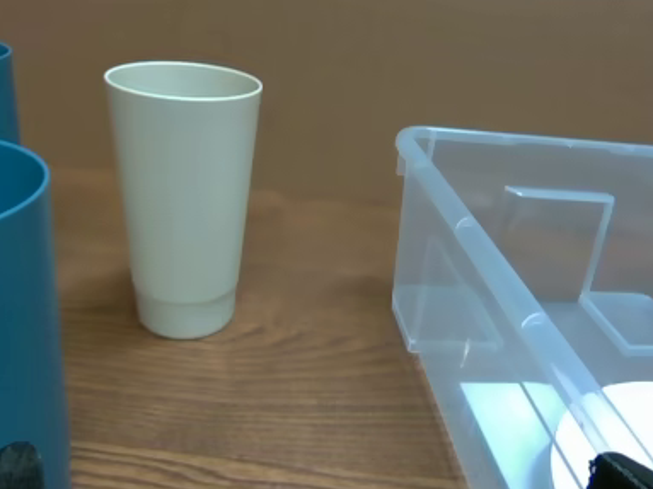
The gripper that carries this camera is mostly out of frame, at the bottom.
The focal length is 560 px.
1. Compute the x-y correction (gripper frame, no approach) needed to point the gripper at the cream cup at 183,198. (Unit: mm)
Left by 77 millimeters and down by 27 millimeters
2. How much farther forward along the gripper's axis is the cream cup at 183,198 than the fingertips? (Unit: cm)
23.1 centimeters
